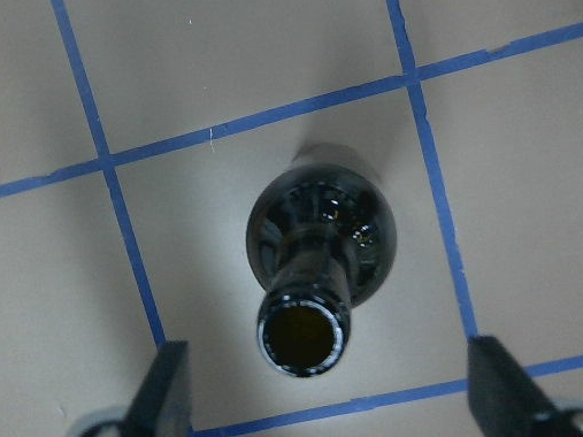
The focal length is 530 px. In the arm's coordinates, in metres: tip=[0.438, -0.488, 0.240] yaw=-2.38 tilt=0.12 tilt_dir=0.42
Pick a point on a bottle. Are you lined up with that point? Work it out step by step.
Bottle: pixel (302, 263)
Where the gripper would land: (328, 324)
Offset right in the image ≈ -0.011 m
Offset up in the image ≈ 0.013 m
Image right, in the arm's axes = (cos(yaw), sin(yaw)) = (cos(-2.38), sin(-2.38)) = (-0.724, -0.690)
Image up, in the arm's axes = (-sin(yaw), cos(yaw)) = (0.690, -0.724)
Move = offset right × image right + offset up × image up = -0.011 × (-0.724, -0.690) + 0.013 × (0.690, -0.724) = (0.017, -0.002) m
New position = tip + move = (0.438, -0.488) + (0.017, -0.002) = (0.455, -0.490) m
Distance to move = √(0.017² + (-0.002)²) = 0.017 m
Lined up (within 0.02 m)? 0.017 < 0.02, so yes
